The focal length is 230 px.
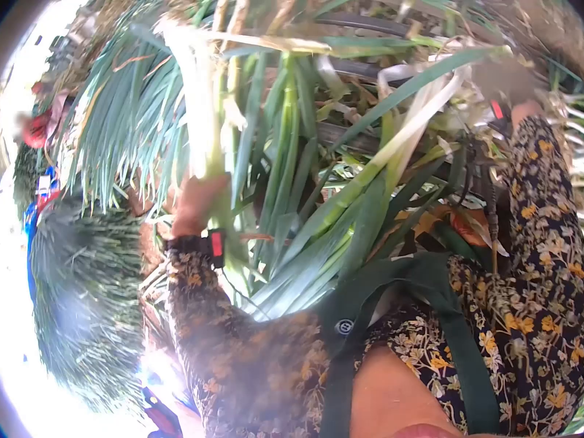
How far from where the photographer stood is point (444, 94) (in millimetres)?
298

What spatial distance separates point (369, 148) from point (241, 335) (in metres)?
0.416

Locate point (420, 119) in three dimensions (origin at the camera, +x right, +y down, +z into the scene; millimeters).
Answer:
(222, -179, 322)

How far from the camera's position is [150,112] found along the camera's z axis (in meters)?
0.543

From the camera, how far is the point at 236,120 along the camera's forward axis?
17.09 inches

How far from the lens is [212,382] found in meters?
0.203

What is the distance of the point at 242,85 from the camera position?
43.4 cm

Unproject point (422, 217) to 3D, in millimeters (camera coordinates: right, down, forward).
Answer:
(323, -4, 491)

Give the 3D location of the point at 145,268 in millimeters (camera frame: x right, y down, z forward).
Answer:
(-908, 292, 1145)

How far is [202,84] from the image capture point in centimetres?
31.0

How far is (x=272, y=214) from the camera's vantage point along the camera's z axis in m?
0.467

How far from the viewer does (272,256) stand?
0.435 meters

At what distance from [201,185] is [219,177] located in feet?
0.117

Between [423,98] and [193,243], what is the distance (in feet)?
1.682

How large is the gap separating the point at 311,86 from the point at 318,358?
0.514 meters

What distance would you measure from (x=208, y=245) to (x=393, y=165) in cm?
35.7

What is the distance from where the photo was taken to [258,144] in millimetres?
517

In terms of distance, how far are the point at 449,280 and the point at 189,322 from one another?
1.237ft
